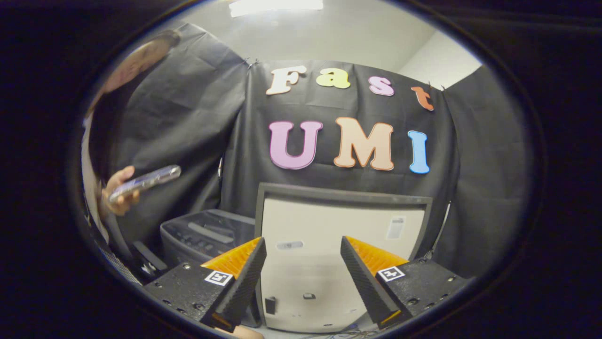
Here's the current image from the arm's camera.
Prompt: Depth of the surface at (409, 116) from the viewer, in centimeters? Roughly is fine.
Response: About 37 cm

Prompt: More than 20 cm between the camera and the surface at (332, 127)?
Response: Yes

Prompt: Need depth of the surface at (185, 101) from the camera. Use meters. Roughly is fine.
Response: About 0.30 m

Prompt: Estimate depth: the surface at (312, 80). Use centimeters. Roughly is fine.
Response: About 38 cm

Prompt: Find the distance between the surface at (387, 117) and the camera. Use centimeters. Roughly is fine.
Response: About 38 cm

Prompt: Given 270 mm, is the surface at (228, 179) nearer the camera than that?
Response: No

